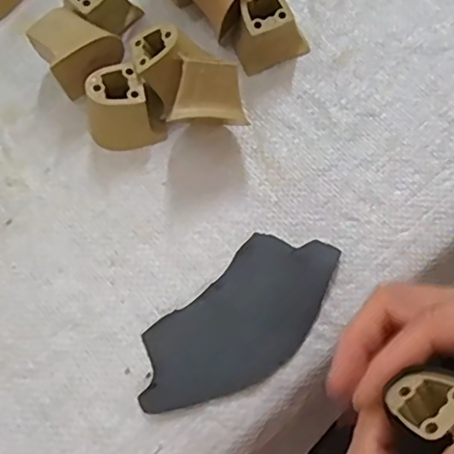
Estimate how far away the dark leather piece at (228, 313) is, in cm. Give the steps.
Endpoints: (143, 411), (330, 244)
Actual span ≈ 13.7 cm
Span in pixels = √((330 − 143)² + (411 − 244)²) = 251 px
Focal length ≈ 570 px
Depth = focal length × actual span / span in pixels = 570 × 13.7 / 251 = 31.1 cm
